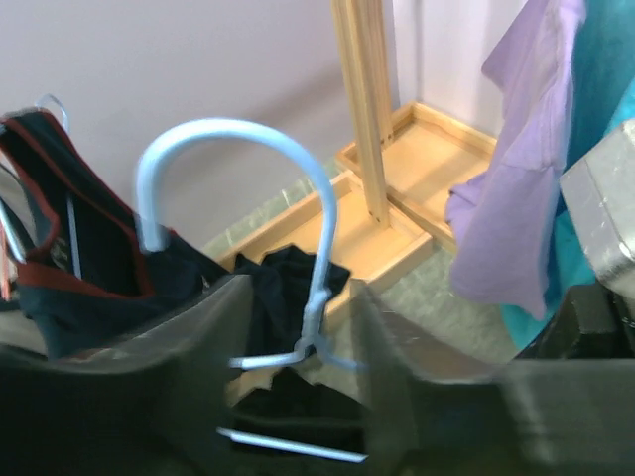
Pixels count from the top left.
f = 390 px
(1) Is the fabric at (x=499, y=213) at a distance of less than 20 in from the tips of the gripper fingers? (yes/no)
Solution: Yes.
